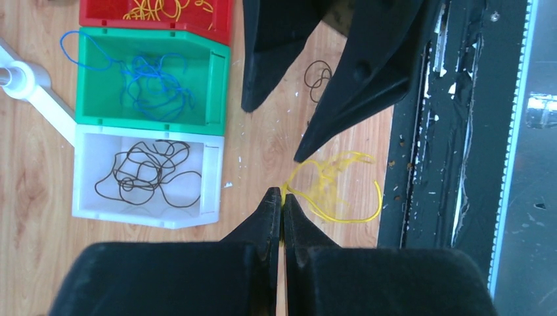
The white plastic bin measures 0.119 meters across.
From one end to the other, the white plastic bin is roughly 0.186 meters.
